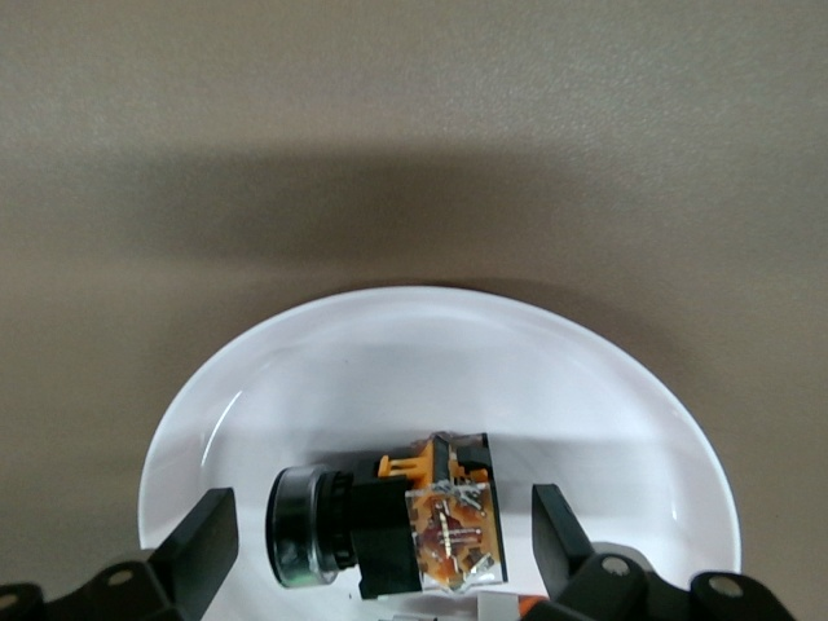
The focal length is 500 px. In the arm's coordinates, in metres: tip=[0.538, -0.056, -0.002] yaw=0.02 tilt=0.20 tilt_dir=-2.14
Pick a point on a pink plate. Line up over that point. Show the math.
Pink plate: pixel (440, 317)
Going straight down, the gripper lands at: (383, 494)
Error right in the image: about 0.019 m
Error up in the image: about 0.062 m
Image right, in the arm's axes = (cos(yaw), sin(yaw)) = (cos(0.02), sin(0.02)) = (1.000, 0.020)
Image up, in the arm's axes = (-sin(yaw), cos(yaw)) = (-0.020, 1.000)
Move = error right * image right + error up * image up = 0.019 * (1.000, 0.020) + 0.062 * (-0.020, 1.000) = (0.018, 0.062) m
New position = tip + move = (0.538, -0.056) + (0.018, 0.062) = (0.556, 0.006) m
Length of the move = sqrt(0.018^2 + 0.062^2) = 0.065 m
Lined up before the move (within 0.02 m)? 0.065 >= 0.02, so no
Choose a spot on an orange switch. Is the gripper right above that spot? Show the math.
Orange switch: pixel (387, 525)
Going straight down, the gripper lands at: (383, 494)
Error right in the image: about 0.006 m
Error up in the image: about 0.009 m, ignoring height (the point only appears below the landing spot because of the viewpoint)
Image right, in the arm's axes = (cos(yaw), sin(yaw)) = (cos(0.02), sin(0.02)) = (1.000, 0.020)
Image up, in the arm's axes = (-sin(yaw), cos(yaw)) = (-0.020, 1.000)
Move = error right * image right + error up * image up = 0.006 * (1.000, 0.020) + 0.009 * (-0.020, 1.000) = (0.006, 0.009) m
New position = tip + move = (0.538, -0.056) + (0.006, 0.009) = (0.544, -0.047) m
Length of the move = sqrt(0.006^2 + 0.009^2) = 0.011 m
Lined up (within 0.02 m)? 0.011 < 0.02, so yes
